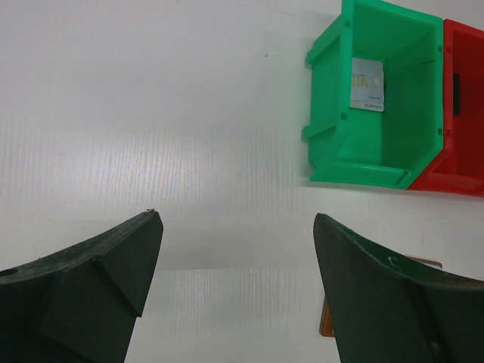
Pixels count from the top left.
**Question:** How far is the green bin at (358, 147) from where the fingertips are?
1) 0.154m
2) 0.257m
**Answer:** 2)

